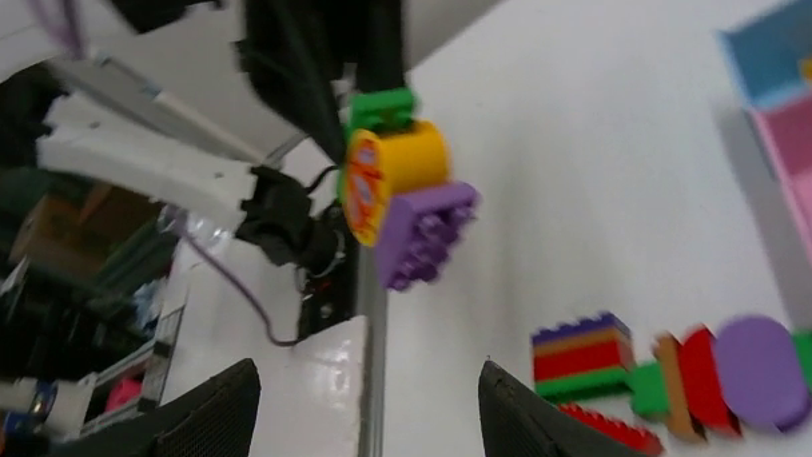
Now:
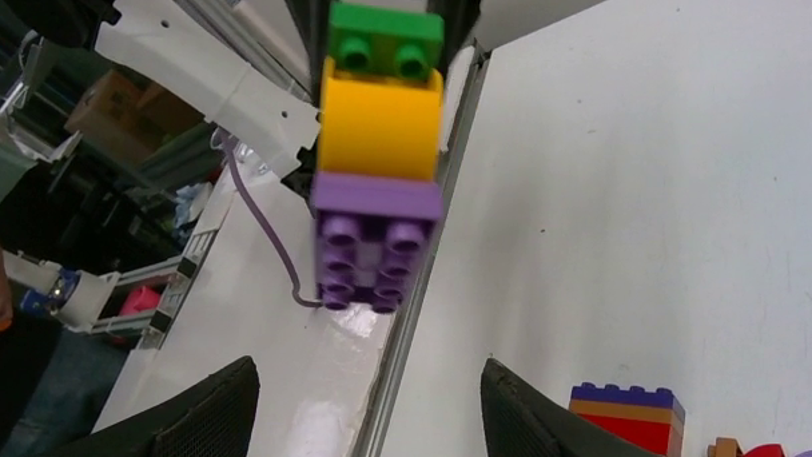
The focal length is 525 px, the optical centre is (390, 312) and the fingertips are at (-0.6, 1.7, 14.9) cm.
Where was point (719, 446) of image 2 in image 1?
[659, 344]
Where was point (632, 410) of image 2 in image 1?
[583, 340]
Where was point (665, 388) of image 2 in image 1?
[605, 311]
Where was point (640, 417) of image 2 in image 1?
[590, 342]
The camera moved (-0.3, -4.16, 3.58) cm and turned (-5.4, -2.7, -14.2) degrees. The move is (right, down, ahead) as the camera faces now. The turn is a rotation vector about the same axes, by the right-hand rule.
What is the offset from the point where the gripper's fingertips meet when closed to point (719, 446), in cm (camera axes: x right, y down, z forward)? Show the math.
Same point in image 1: (659, 344)
Lens distortion: small
Without the rotation = (659, 344) rotated by (5.4, 2.7, 14.2) degrees = (678, 364)
Disparity in y = 364 - 446 = -82 px
Pixels from centre = 364 - 312 = 52 px
Depth = (focal length * move down - pixels from centre * move ahead) / disparity = (525 * (-4.16) - 52 * 3.58) / (-82) = (-2184 - 186.16) / (-82) = -2370.16 / (-82) = 28.9 cm
Right of the camera ~ 18.4 cm
Down from the camera ~ 7.5 cm
From the fingertips = (right, down, depth) - fingertips = (18.4, 7.5, 28.9) - (-0.6, 1.7, 14.9) = (19.0, 5.8, 14.0) cm
Is that point where the fingertips would close? no
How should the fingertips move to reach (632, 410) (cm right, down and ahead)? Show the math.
Same point in image 1: (583, 340)
Lens distortion: small
Without the rotation = (583, 340) rotated by (5.4, 2.7, 14.2) degrees = (603, 341)
Disparity in y = 341 - 410 = -69 px
Pixels from centre = 341 - 312 = 29 px
Depth = (focal length * move down - pixels from centre * move ahead) / disparity = (525 * (-4.16) - 29 * 3.58) / (-69) = (-2184 - 103.82) / (-69) = -2287.82 / (-69) = 33.2 cm
Right of the camera = (x - centre x) * depth / focal length = (632 - 390) * 33.2 / 525 = 15.3 cm
Down from the camera = (y - centre y) * depth / focal length = (410 - 312) * 33.2 / 525 = 6.2 cm
From the fingertips = (right, down, depth) - fingertips = (15.3, 6.2, 33.2) - (-0.6, 1.7, 14.9) = (15.9, 4.5, 18.3) cm
Is that point where the fingertips would close? no
